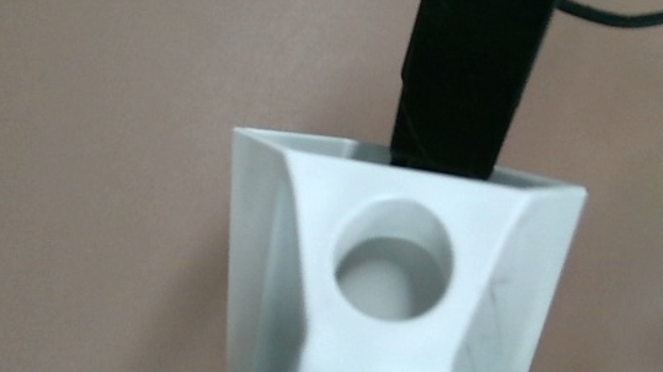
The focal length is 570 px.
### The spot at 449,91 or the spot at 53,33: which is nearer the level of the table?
The spot at 53,33.

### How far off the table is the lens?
21.1 inches.

